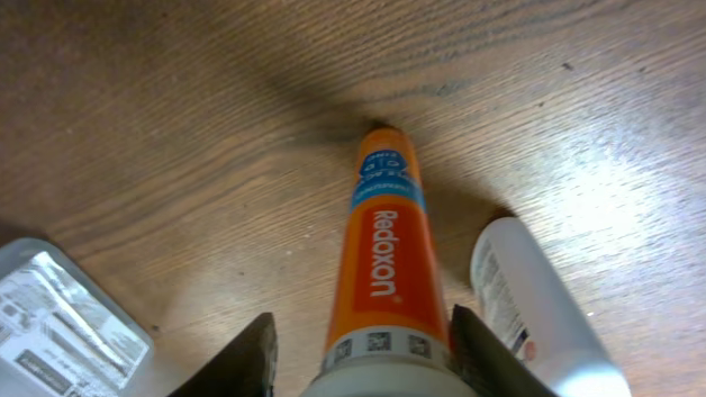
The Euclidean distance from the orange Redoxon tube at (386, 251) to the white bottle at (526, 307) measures 8 centimeters.
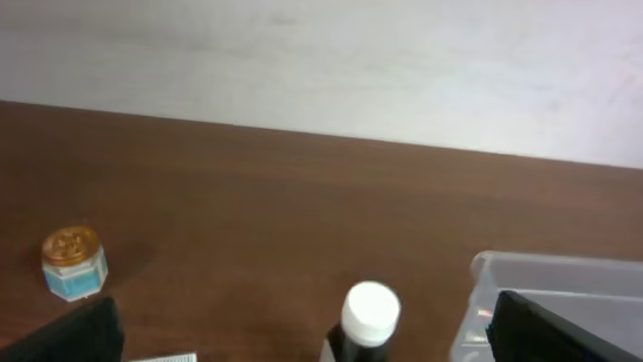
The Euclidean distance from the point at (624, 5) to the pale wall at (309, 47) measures 45 centimeters.
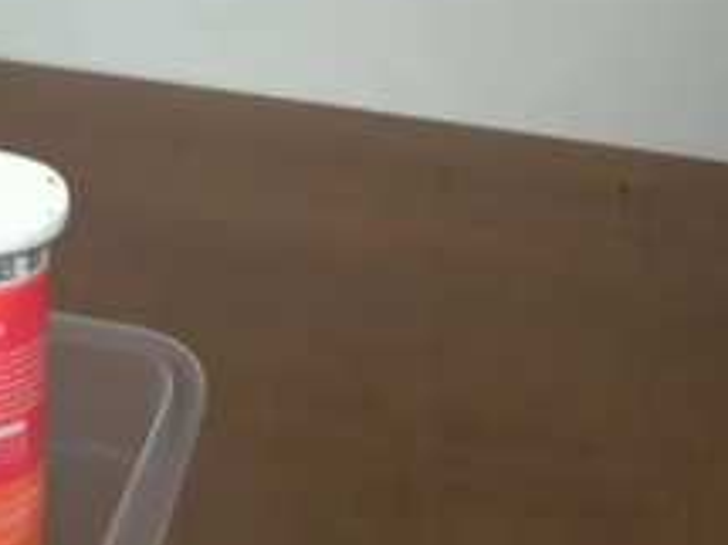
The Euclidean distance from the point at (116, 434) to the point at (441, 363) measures 19 centimeters.
